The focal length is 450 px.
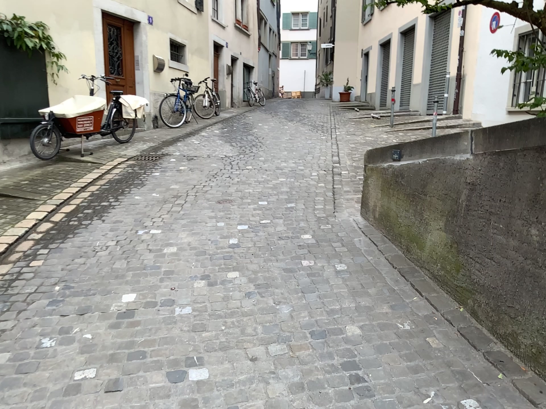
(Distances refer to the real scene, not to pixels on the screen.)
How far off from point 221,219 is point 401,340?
2.26 meters

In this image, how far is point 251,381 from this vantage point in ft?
7.04

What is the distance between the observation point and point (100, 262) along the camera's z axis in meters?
3.43

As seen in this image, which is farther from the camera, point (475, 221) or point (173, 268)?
point (173, 268)

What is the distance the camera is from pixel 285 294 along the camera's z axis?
293 centimetres

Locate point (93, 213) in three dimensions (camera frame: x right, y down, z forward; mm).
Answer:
(-1730, 83, 4504)

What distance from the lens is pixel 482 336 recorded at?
7.99 ft

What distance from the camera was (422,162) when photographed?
319 centimetres

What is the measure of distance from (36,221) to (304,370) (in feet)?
10.3

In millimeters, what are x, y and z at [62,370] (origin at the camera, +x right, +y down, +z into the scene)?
(-1019, 820, 2242)

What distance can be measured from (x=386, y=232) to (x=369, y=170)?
594mm

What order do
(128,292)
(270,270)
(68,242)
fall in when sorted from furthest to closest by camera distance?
1. (68,242)
2. (270,270)
3. (128,292)

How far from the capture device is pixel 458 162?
2.81 meters

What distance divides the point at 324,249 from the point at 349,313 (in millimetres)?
924

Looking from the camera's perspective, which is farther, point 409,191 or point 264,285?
point 409,191

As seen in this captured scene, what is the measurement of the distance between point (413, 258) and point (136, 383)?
2.06 m

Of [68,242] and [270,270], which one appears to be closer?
[270,270]

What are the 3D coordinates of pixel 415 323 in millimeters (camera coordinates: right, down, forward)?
(841, 680, 2592)

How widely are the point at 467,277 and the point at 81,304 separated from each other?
235 cm

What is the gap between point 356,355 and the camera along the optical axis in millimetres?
2324

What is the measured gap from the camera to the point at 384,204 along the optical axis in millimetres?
3773

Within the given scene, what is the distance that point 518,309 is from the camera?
229cm

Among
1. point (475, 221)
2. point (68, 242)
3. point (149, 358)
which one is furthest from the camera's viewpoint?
point (68, 242)
